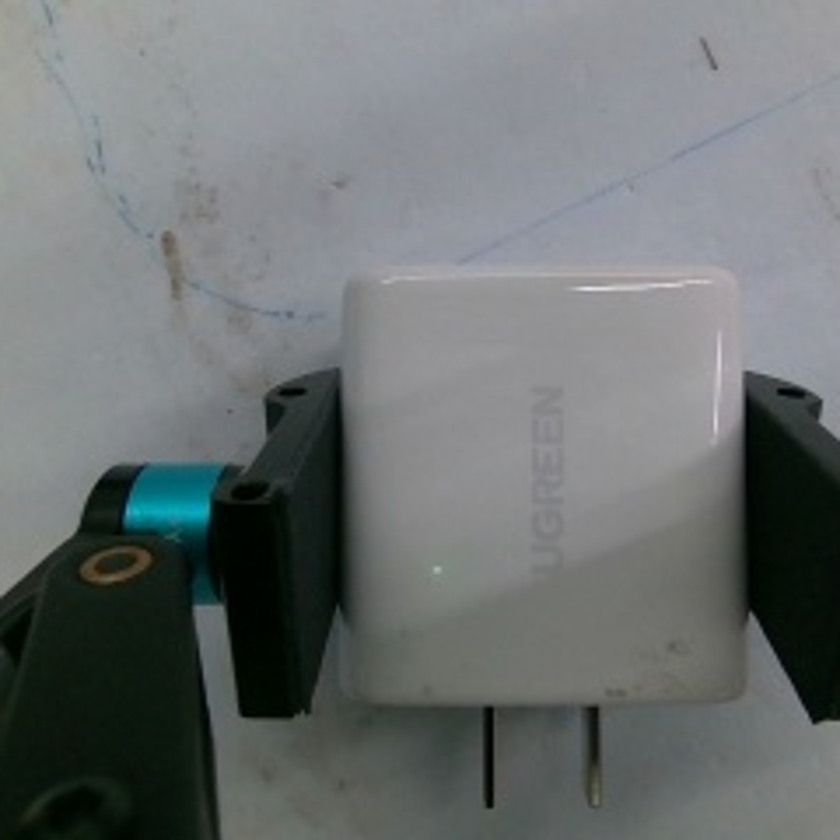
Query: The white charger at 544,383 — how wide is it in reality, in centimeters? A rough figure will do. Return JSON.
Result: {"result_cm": 4}
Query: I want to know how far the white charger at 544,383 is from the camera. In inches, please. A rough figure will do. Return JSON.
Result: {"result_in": 3}
